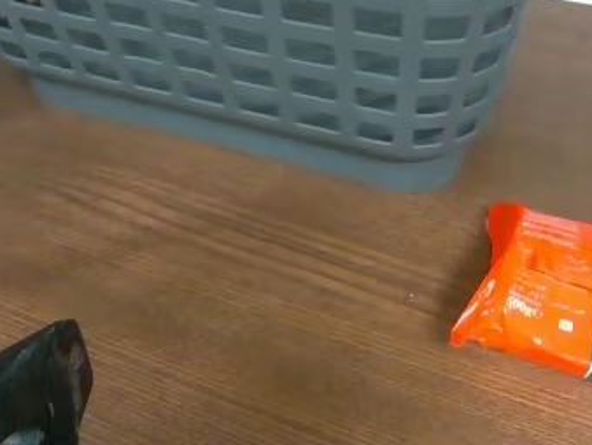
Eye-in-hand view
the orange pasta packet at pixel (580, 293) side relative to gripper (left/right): right
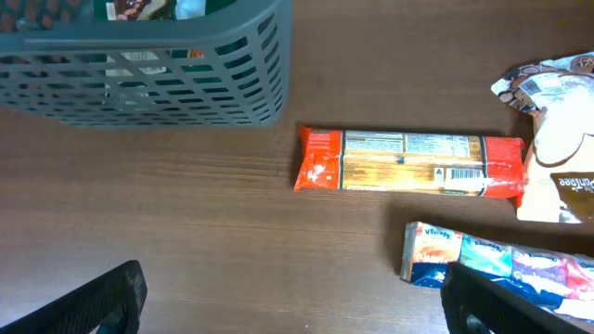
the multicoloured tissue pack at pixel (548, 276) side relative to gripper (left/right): right
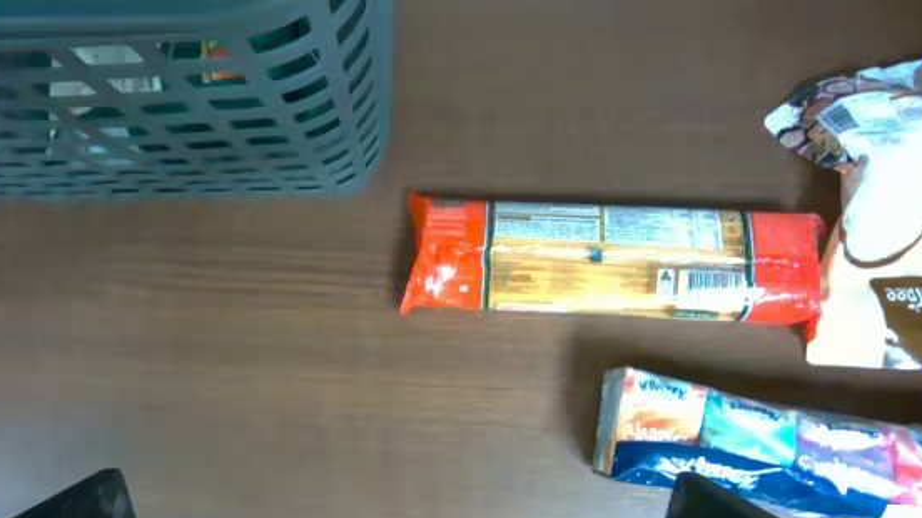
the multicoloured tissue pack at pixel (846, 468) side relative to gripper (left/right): right
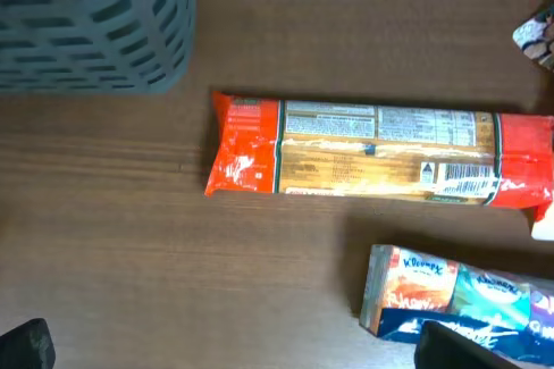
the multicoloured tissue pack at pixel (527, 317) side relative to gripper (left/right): right
